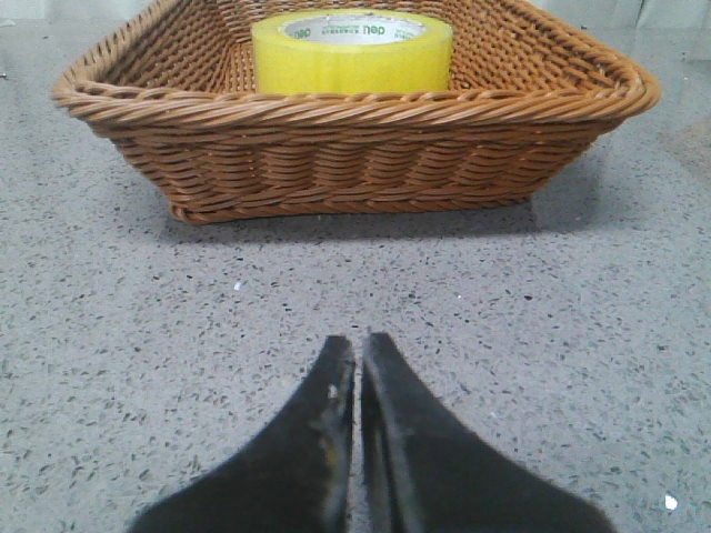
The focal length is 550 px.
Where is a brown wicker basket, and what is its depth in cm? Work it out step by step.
Position in the image: (353, 152)
Edge pixels: (69, 111), (642, 111)
Apparent size = 642 - 69 = 573 px
Real size: about 21.0 cm
Distance = focal length * real size / apparent size = 550 * 21.0 / 573 = 20.2 cm
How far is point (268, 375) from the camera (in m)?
0.178
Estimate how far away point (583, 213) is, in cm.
26.6
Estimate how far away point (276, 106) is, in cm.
19.3
